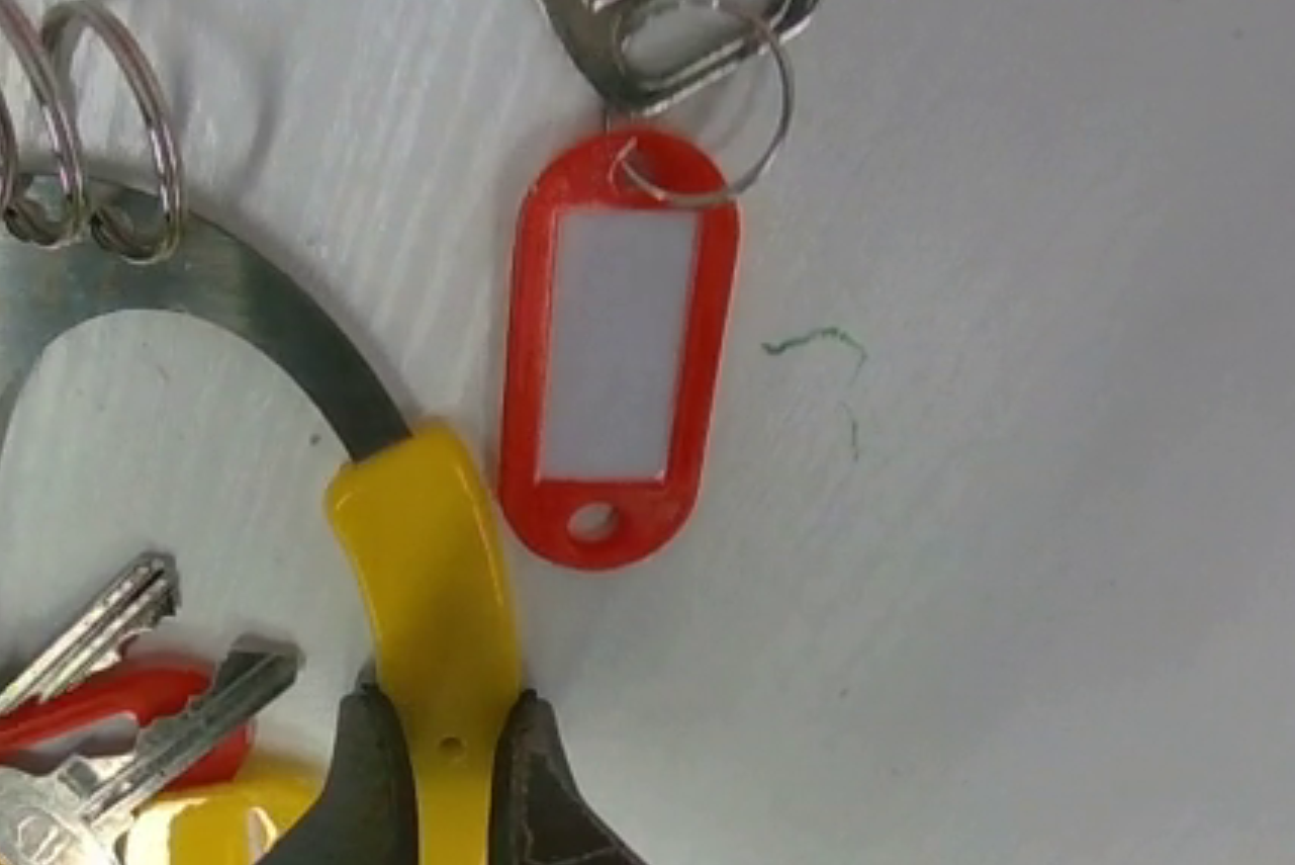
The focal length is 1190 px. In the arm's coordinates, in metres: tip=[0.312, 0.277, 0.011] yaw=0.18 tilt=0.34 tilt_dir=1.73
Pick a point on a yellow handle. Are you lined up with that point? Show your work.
Yellow handle: pixel (413, 523)
Going straight down, the gripper lands at: (464, 716)
Gap right in the image ≈ -0.006 m
Gap up in the image ≈ 0.031 m
Image right, in the arm's axes = (cos(yaw), sin(yaw)) = (cos(0.18), sin(0.18)) = (0.984, 0.179)
Image up, in the arm's axes = (-sin(yaw), cos(yaw)) = (-0.179, 0.984)
Move = gap right × image right + gap up × image up = -0.006 × (0.984, 0.179) + 0.031 × (-0.179, 0.984) = (-0.011, 0.029) m
New position = tip + move = (0.312, 0.277) + (-0.011, 0.029) = (0.301, 0.306) m
Length of the move = √((-0.011)² + 0.029²) = 0.031 m
Lined up (within 0.02 m)? 0.031 ≥ 0.02, so no
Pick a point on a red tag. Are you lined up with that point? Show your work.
Red tag: pixel (623, 280)
Going straight down, the gripper lands at: (464, 716)
Gap right in the image ≈ 0.015 m
Gap up in the image ≈ 0.057 m
Image right, in the arm's axes = (cos(yaw), sin(yaw)) = (cos(0.18), sin(0.18)) = (0.984, 0.179)
Image up, in the arm's axes = (-sin(yaw), cos(yaw)) = (-0.179, 0.984)
Move = gap right × image right + gap up × image up = 0.015 × (0.984, 0.179) + 0.057 × (-0.179, 0.984) = (0.005, 0.059) m
New position = tip + move = (0.312, 0.277) + (0.005, 0.059) = (0.317, 0.336) m
Length of the move = √(0.005² + 0.059²) = 0.059 m
Lined up (within 0.02 m)? 0.059 ≥ 0.02, so no
